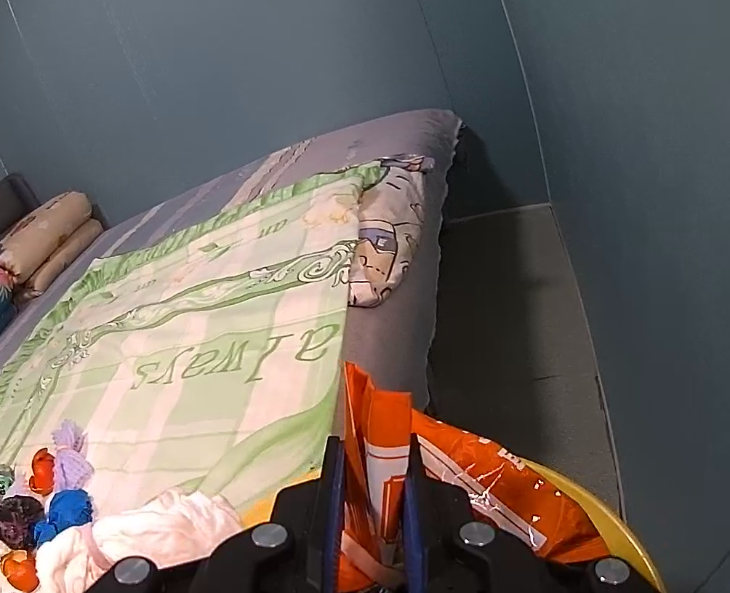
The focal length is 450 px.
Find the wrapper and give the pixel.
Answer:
(474, 487)

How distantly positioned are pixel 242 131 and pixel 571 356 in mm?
1451

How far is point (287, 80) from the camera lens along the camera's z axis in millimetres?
1517

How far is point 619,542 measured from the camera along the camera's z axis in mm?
158

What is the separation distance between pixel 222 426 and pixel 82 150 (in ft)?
6.90

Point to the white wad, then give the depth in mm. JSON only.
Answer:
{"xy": [154, 531], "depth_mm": 159}

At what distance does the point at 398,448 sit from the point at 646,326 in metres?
0.51

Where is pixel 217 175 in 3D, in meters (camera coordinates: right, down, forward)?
(-0.637, -0.530, 1.816)

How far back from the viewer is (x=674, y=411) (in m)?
0.38

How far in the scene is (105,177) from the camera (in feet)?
6.32

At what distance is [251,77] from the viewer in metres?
1.53

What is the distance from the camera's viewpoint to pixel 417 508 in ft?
0.28

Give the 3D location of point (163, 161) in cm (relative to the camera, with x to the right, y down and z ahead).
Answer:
(-91.0, -62.4, 182.0)

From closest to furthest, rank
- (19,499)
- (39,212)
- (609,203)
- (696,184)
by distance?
(696,184)
(19,499)
(609,203)
(39,212)

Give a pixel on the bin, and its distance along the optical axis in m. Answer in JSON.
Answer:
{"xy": [621, 533], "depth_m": 0.160}

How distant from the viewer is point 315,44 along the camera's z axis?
1.42m

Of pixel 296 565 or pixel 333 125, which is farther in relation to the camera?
pixel 333 125

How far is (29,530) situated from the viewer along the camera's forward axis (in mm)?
363

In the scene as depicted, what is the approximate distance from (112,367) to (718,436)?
0.82 metres

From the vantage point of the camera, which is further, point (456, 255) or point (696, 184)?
point (456, 255)
